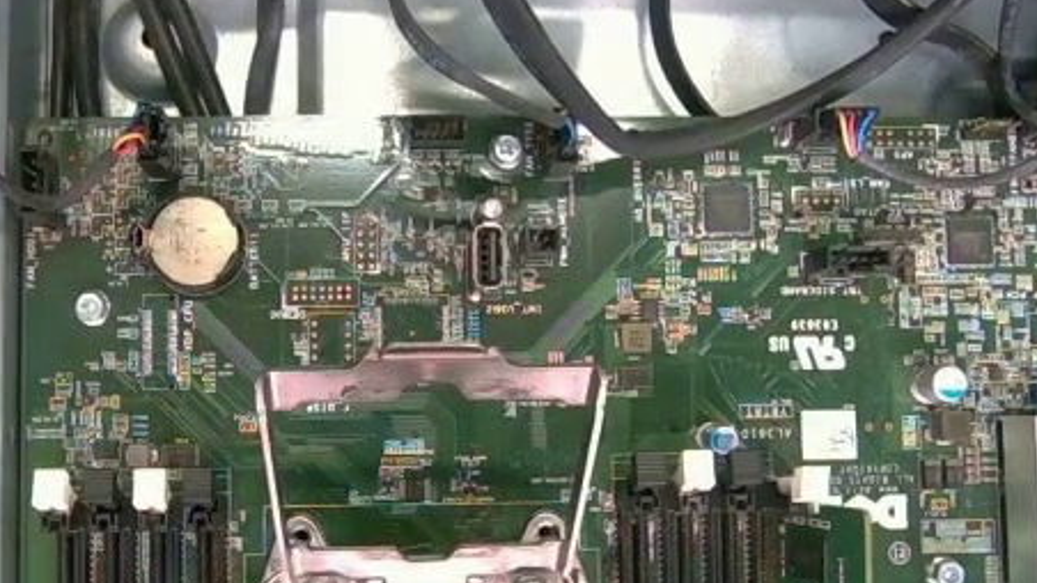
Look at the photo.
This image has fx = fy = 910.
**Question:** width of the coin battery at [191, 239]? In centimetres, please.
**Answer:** Maybe 2.4 cm.

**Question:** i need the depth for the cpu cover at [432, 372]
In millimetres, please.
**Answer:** 195 mm or so.

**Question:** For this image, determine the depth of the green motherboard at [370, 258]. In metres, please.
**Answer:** That's 0.209 m.

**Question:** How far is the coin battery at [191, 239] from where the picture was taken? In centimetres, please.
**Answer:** About 20.2 cm from the camera.

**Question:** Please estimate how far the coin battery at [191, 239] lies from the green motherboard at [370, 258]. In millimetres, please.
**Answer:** About 40 mm apart.

